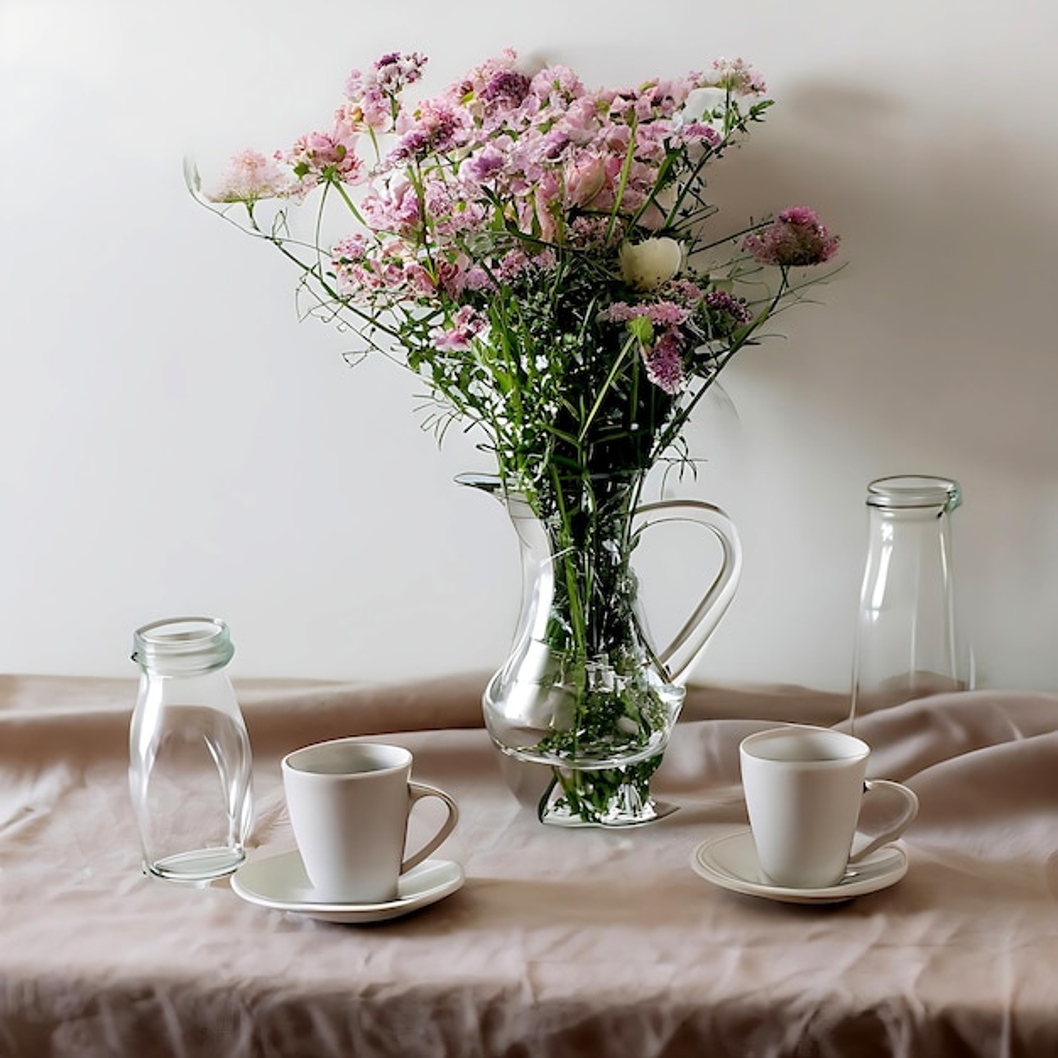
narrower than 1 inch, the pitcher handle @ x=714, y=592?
nope
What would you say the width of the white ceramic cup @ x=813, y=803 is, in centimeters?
8 centimeters
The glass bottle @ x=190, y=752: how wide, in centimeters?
7 centimeters
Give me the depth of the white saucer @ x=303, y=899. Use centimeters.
121 centimeters
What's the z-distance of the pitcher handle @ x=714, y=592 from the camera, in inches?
55 inches
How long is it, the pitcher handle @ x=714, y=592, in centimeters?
11 centimeters
